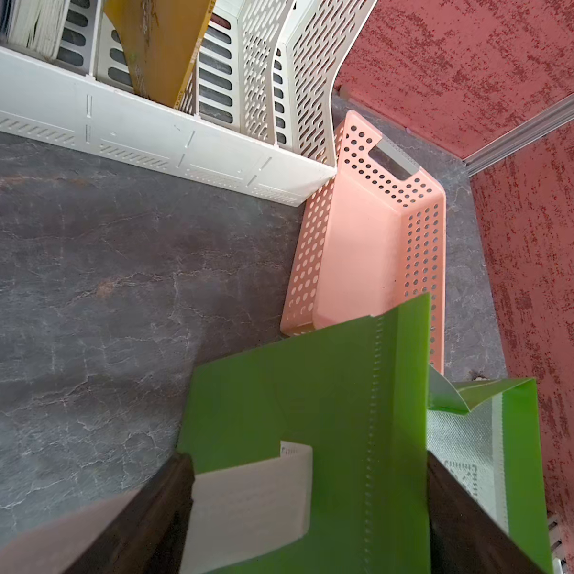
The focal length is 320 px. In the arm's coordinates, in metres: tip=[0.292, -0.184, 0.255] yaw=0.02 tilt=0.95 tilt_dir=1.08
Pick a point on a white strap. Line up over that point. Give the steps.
White strap: pixel (252, 492)
Spot straight below the gripper: (265, 456)
Offset right in the image ~ -0.006 m
Offset up in the image ~ -0.010 m
Image right, in the arm's axes = (cos(yaw), sin(yaw)) = (cos(0.02), sin(0.02)) = (1.000, 0.020)
Image up, in the arm's axes = (-sin(yaw), cos(yaw)) = (-0.020, 1.000)
Move = offset right * image right + offset up * image up = -0.006 * (1.000, 0.020) + (-0.010) * (-0.020, 1.000) = (-0.006, -0.010) m
New position = tip + move = (0.292, -0.184) + (-0.006, -0.010) = (0.286, -0.194) m
Length of the move = sqrt((-0.006)**2 + (-0.010)**2) = 0.012 m
Lined up before the move (within 0.02 m)? 0.012 < 0.02, so yes
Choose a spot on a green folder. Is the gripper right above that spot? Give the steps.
Green folder: pixel (341, 398)
Spot straight below the gripper: (265, 456)
Offset right in the image ~ 0.031 m
Offset up in the image ~ 0.018 m
Image right, in the arm's axes = (cos(yaw), sin(yaw)) = (cos(0.02), sin(0.02)) = (1.000, 0.020)
Image up, in the arm's axes = (-sin(yaw), cos(yaw)) = (-0.020, 1.000)
Move = offset right * image right + offset up * image up = 0.031 * (1.000, 0.020) + 0.018 * (-0.020, 1.000) = (0.031, 0.019) m
New position = tip + move = (0.292, -0.184) + (0.031, 0.019) = (0.323, -0.165) m
Length of the move = sqrt(0.031**2 + 0.019**2) = 0.036 m
Lined up (within 0.02 m)? 0.036 >= 0.02, so no
